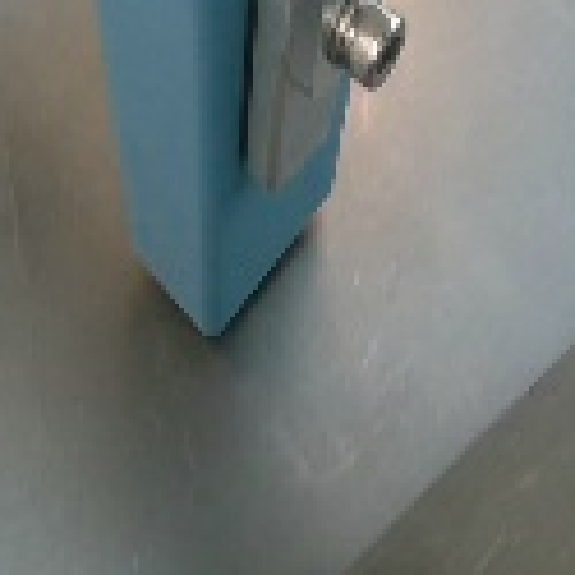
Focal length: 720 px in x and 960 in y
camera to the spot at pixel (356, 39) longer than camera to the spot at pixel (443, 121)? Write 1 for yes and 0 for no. 0
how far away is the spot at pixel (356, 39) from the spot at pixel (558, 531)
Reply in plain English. The estimated distance from the spot at pixel (356, 39) to the spot at pixel (558, 531) is 0.083 m.
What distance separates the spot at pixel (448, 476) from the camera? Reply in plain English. The estimated depth of the spot at pixel (448, 476) from the camera is 0.178 m.
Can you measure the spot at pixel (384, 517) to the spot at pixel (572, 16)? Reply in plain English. The spot at pixel (384, 517) and the spot at pixel (572, 16) sit about 0.143 m from each other.
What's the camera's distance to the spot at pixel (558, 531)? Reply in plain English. By my estimate, the spot at pixel (558, 531) is 0.150 m from the camera.
